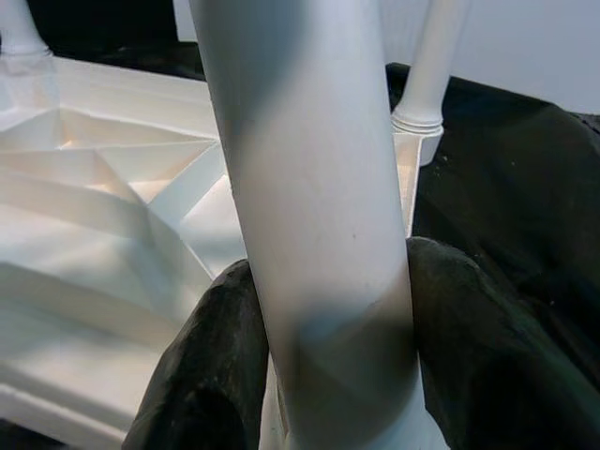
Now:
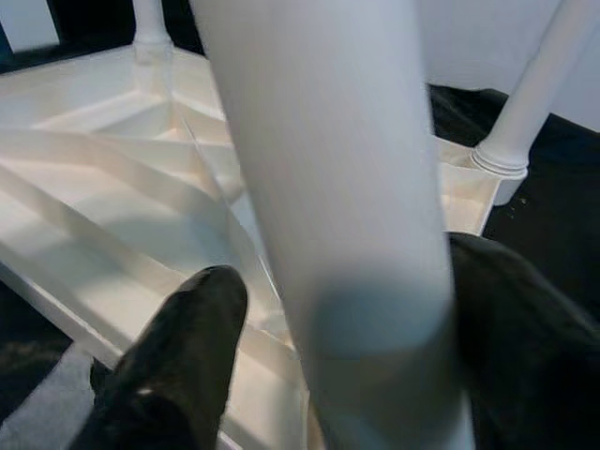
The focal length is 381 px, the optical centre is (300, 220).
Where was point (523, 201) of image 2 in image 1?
[445, 158]
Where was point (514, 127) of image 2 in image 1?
[424, 86]
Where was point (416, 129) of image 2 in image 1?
moved
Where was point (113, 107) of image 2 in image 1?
out of view
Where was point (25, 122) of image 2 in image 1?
out of view
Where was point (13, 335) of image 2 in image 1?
out of view
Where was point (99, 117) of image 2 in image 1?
out of view
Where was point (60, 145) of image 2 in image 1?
out of view
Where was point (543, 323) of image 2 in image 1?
on the gripper
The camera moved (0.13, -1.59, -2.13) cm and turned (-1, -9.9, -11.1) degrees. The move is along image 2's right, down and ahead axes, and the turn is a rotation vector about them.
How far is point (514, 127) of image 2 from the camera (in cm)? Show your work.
Same point in image 1: (424, 86)
Lens distortion: small
With the camera's turn undone = (424, 86) rotated by (1, 9.9, 11.1) degrees = (530, 103)
Disparity in y = 103 - 127 = -24 px
Pixels from centre = 103 - 220 = -117 px
Depth = (focal length * move down - pixels from centre * move ahead) / disparity = (381 * (-1.59) - (-117) * (-2.13)) / (-24) = (-605.79 - 249.21) / (-24) = -855 / (-24) = 35.6 cm
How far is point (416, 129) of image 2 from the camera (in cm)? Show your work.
Same point in image 1: it moved, so can't triangulate
Depth: about 6.5 cm
